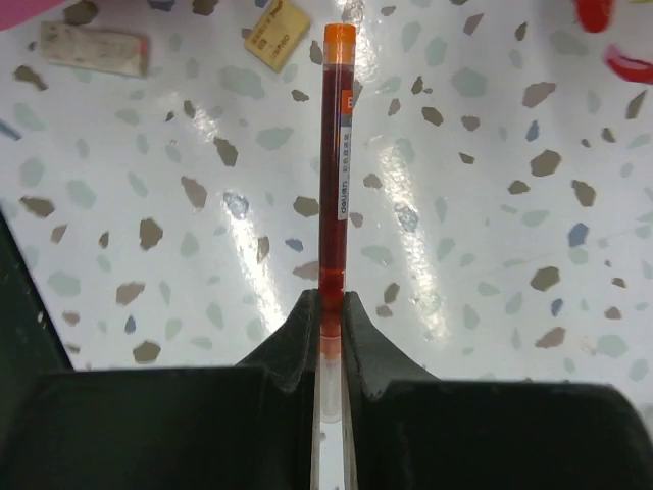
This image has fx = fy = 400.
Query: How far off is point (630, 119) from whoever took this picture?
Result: I'd say 23.5 cm.
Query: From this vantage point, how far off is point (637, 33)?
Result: 22.6 cm or so.
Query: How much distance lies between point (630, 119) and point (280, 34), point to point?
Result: About 20.9 cm, straight-line.
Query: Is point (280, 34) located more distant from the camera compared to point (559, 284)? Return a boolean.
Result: false
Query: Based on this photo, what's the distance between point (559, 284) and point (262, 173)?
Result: approx 19.7 cm
